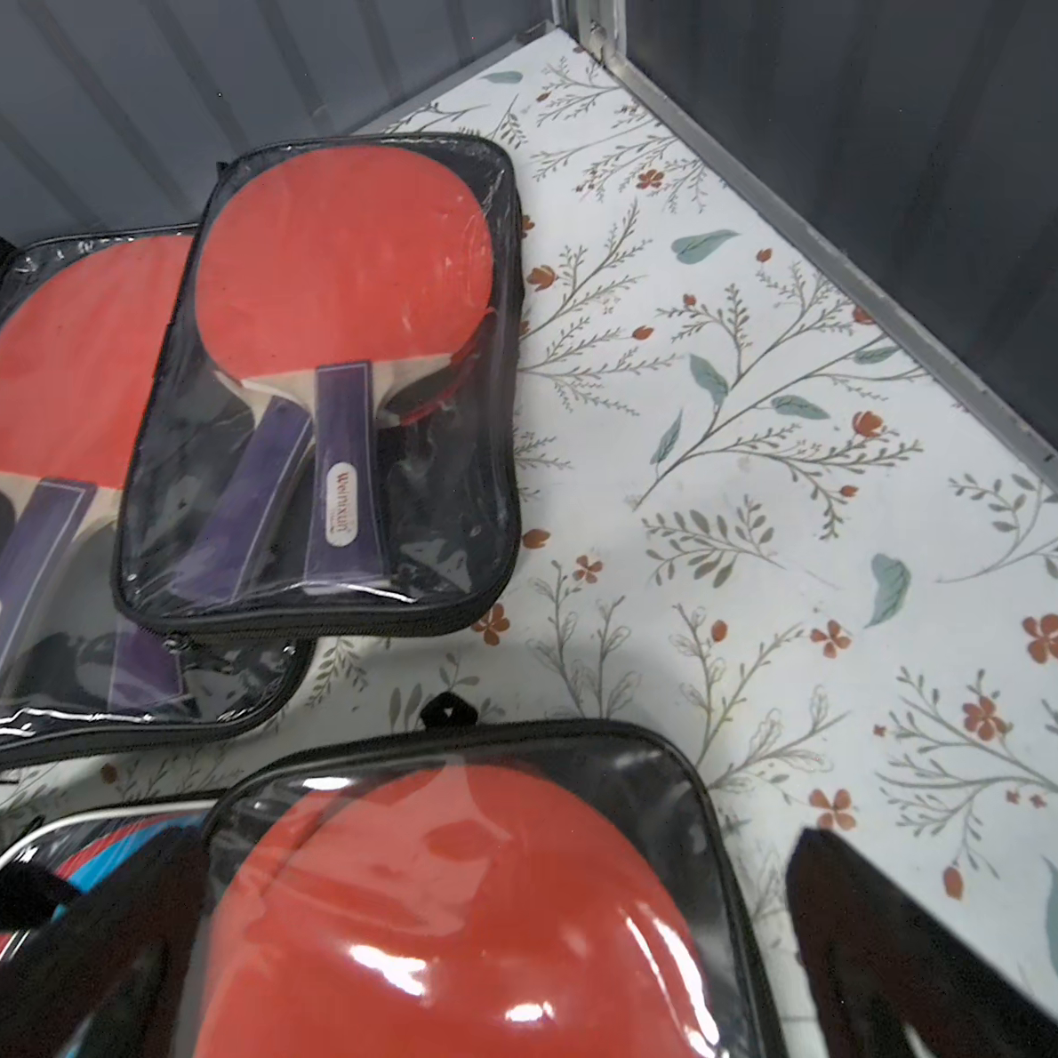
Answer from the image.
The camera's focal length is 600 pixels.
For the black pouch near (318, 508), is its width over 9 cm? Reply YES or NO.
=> YES.
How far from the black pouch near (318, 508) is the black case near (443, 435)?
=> 6.1 cm.
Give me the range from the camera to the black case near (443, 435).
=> 26.3 cm.
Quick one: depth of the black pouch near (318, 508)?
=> 24.4 cm.
